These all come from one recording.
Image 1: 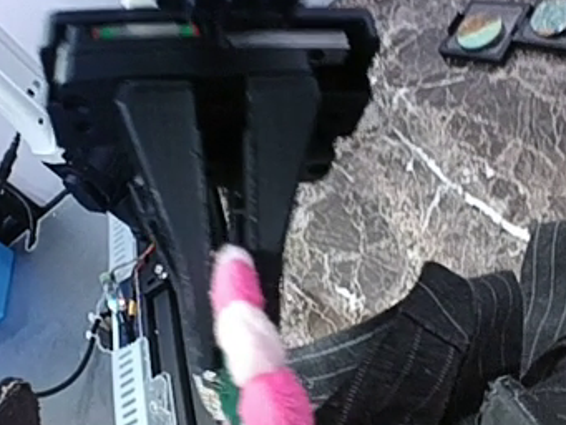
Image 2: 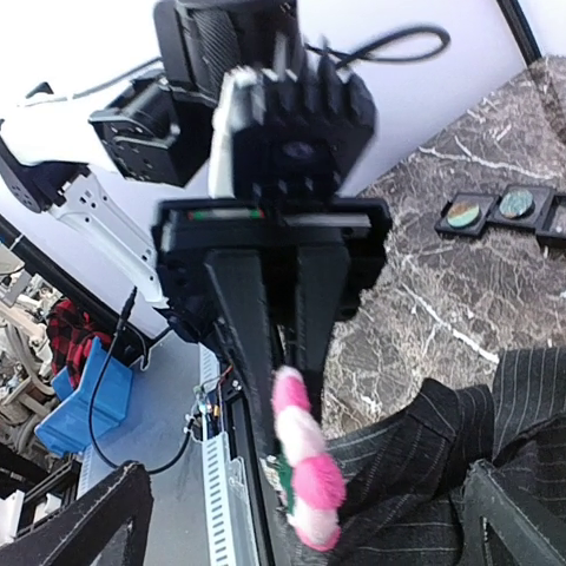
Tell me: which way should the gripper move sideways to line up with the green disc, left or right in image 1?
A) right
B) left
A
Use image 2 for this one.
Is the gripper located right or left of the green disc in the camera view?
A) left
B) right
A
